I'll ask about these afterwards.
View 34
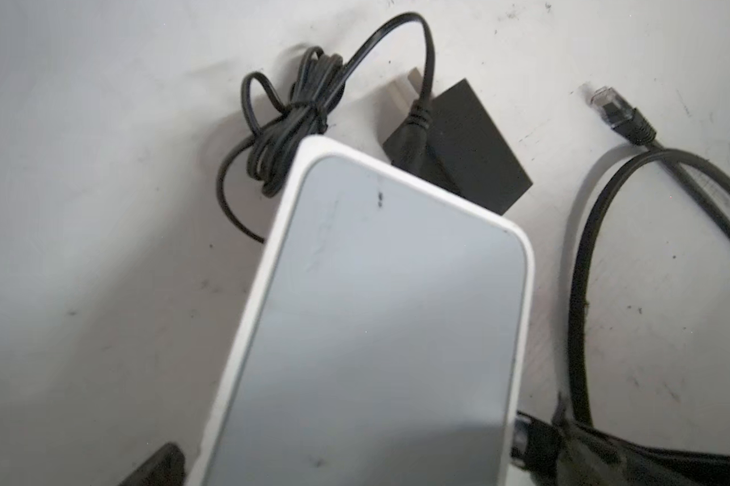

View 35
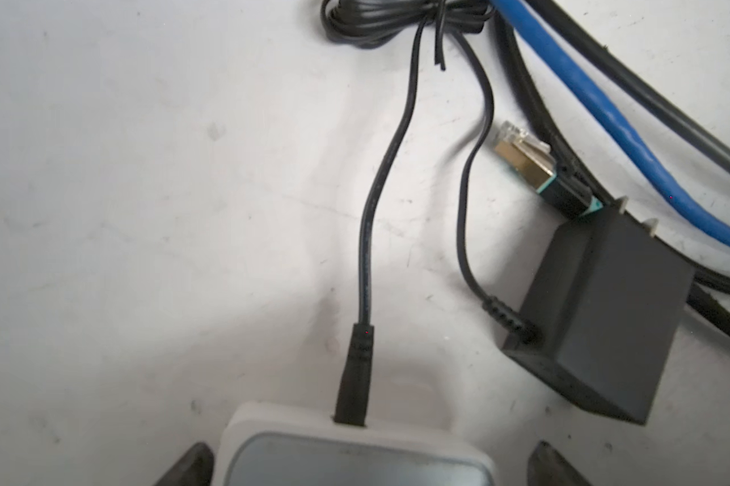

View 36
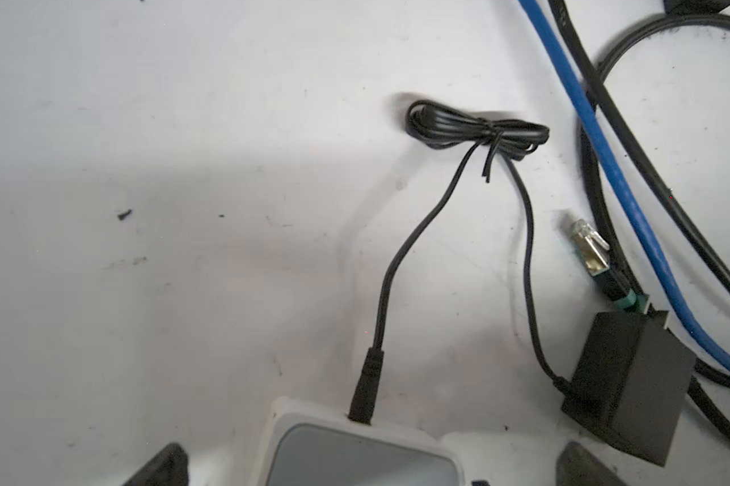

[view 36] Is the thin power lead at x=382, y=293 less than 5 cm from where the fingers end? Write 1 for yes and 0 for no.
0
